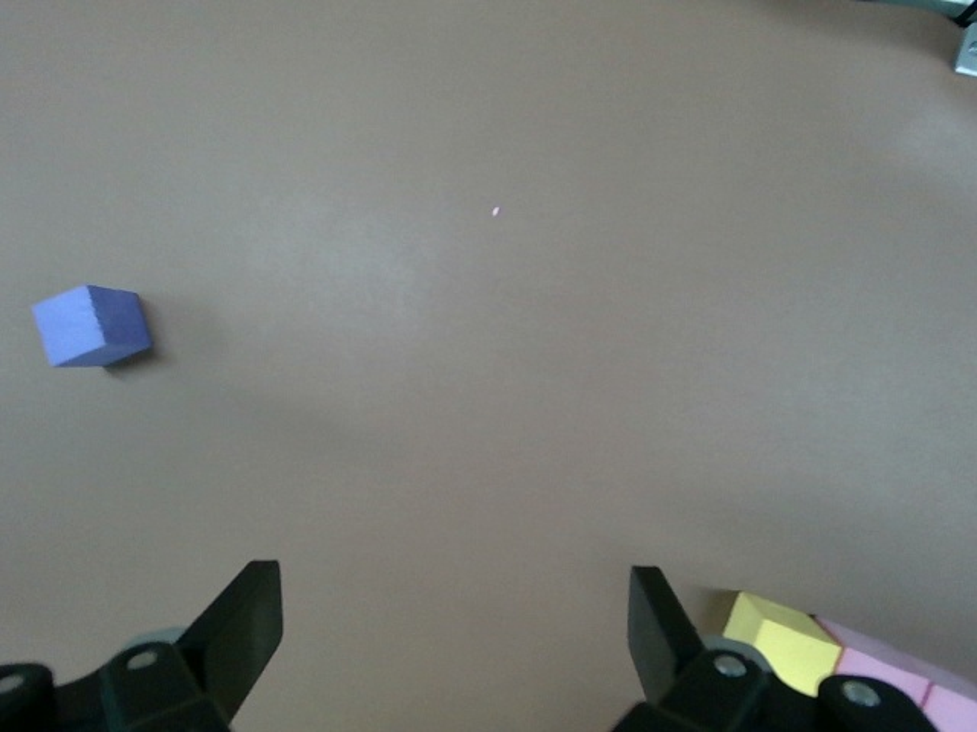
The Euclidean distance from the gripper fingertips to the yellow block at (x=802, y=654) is 0.404 m.
